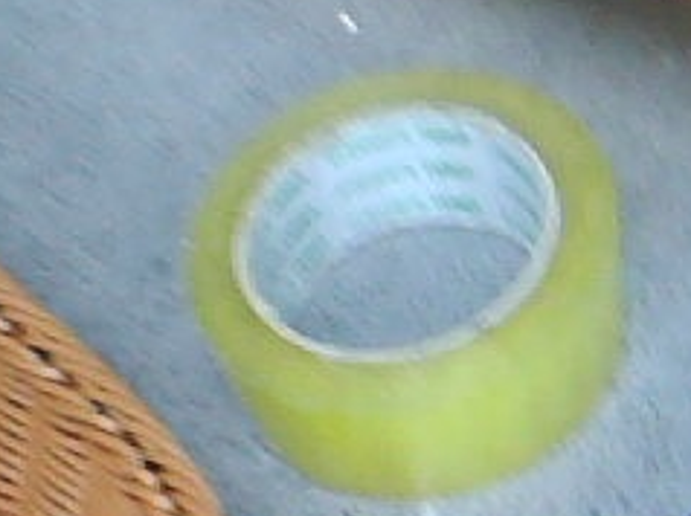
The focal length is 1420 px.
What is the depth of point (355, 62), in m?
0.461
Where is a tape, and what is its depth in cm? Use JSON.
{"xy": [399, 152], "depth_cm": 39.1}
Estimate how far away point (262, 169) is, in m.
0.382
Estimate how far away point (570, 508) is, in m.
0.357
